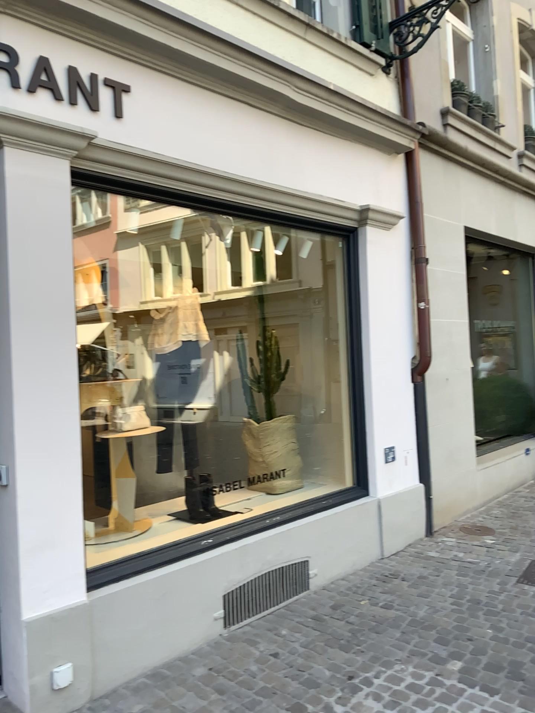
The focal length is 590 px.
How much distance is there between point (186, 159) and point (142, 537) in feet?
6.97

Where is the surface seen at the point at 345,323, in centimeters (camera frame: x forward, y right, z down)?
(461, 60, -24)

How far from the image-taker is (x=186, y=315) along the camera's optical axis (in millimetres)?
3961

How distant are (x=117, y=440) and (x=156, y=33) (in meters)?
2.30

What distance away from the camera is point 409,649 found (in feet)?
10.1

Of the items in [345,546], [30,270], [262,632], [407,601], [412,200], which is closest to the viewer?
[30,270]

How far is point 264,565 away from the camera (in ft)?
11.9

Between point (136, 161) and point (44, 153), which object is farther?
point (136, 161)

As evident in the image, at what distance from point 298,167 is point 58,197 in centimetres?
179

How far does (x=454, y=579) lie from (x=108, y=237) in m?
3.32

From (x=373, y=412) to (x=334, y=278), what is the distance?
47.3 inches

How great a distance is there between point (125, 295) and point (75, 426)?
1.68m

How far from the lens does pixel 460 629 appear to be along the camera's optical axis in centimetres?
328

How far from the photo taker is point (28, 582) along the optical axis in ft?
8.45

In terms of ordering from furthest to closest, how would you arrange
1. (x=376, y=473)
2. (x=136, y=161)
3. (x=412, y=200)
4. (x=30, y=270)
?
(x=412, y=200) → (x=376, y=473) → (x=136, y=161) → (x=30, y=270)

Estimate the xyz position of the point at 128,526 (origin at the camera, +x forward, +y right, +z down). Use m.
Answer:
(3.68, -0.87, 1.07)

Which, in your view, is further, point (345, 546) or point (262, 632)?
point (345, 546)

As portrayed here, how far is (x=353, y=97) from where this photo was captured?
4.12 meters

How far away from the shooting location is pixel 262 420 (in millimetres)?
4727

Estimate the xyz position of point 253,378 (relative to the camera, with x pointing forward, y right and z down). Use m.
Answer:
(4.79, -0.12, 0.20)

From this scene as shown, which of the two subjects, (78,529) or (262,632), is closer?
(78,529)

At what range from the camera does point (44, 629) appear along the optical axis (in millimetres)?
2596

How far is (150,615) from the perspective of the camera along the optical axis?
3.01m
